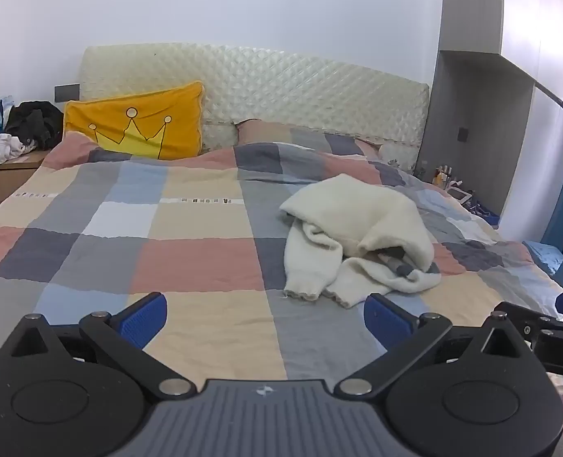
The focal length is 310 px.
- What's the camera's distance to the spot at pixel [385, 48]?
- 1368 mm, roughly.
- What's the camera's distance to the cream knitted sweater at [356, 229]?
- 658 mm, roughly.
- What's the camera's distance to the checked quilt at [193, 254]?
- 606 mm, roughly.
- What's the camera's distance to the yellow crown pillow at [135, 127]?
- 1107 mm, roughly.
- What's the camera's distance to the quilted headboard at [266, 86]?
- 1299 mm, roughly.
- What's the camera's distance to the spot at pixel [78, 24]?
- 1039 mm, roughly.
